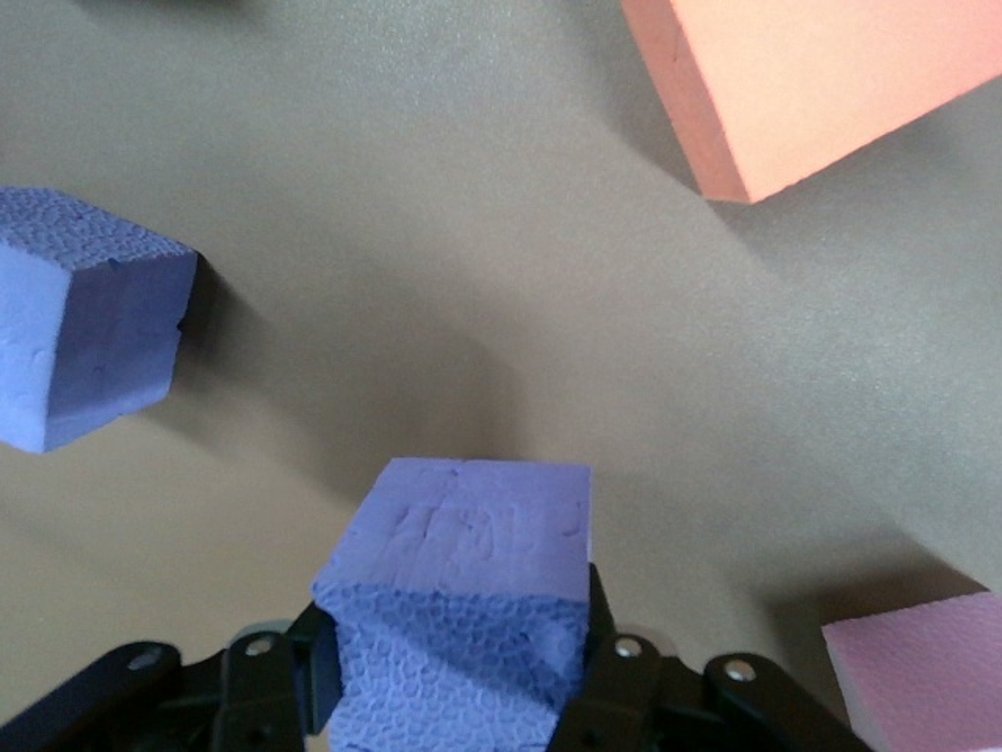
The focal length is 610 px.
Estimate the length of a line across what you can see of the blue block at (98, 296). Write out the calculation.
True size: about 7.4 cm
Edge pixels: (98, 209), (98, 426)
Apparent size = 426 - 209 = 217 px
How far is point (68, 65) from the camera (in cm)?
19.9
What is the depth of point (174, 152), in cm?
20.3
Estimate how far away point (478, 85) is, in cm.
18.6
